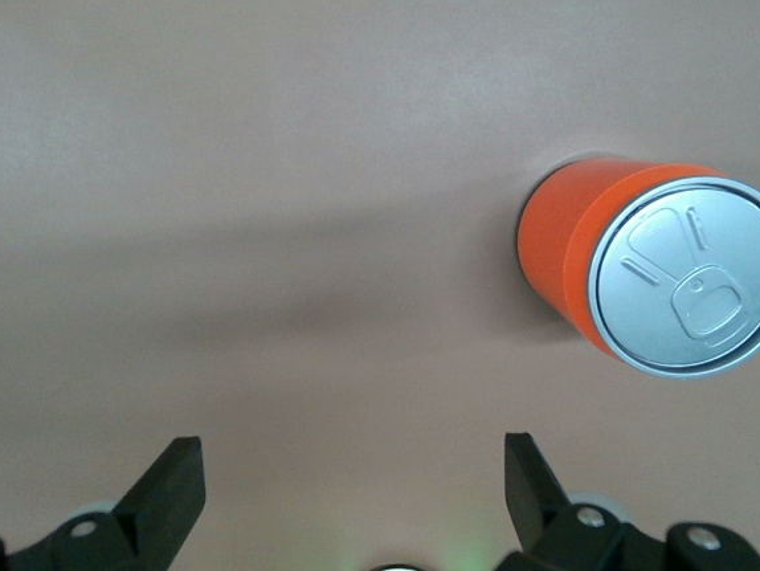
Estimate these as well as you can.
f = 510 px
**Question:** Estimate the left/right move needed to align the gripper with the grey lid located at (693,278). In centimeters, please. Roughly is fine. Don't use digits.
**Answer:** right twenty-five centimetres

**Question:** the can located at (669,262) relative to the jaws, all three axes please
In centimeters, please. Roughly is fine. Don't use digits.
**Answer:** right twenty-three centimetres, up three centimetres and forward twenty-four centimetres

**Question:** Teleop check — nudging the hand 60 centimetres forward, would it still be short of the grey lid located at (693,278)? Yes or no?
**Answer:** no

